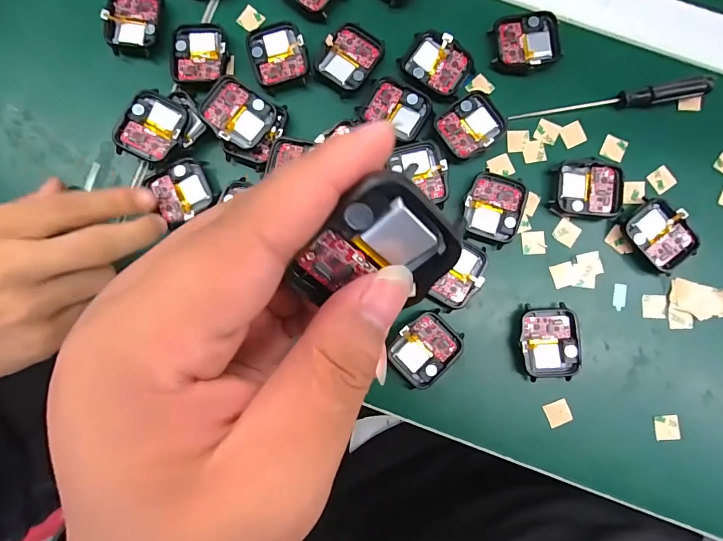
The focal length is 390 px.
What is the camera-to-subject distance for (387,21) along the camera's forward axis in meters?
0.269

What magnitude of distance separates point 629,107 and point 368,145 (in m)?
0.260

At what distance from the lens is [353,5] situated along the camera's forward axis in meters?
0.270

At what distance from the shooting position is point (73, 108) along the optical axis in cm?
27.2

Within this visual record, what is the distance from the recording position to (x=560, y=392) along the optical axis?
25.3 cm

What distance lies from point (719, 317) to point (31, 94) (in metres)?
0.496

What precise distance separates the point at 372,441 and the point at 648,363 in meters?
0.245

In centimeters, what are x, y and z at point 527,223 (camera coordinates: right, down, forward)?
(11.2, -3.2, 26.1)

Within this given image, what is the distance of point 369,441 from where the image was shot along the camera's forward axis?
386 mm

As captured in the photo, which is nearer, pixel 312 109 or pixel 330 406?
pixel 330 406

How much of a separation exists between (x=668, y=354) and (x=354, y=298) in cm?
25.5

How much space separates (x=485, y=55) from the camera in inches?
10.46

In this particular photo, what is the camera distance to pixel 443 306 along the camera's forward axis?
252 mm

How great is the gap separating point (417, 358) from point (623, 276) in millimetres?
148

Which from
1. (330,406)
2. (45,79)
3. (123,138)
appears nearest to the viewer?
(330,406)

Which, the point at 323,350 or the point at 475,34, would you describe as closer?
the point at 323,350

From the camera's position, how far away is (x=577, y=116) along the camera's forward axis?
266 mm

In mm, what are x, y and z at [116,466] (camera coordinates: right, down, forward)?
(-51, 41, 81)

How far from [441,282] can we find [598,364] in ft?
0.382

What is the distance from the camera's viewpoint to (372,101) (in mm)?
262

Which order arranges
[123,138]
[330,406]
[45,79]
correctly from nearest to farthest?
[330,406] → [123,138] → [45,79]

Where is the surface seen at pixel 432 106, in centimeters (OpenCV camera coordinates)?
(4.8, -11.0, 25.9)
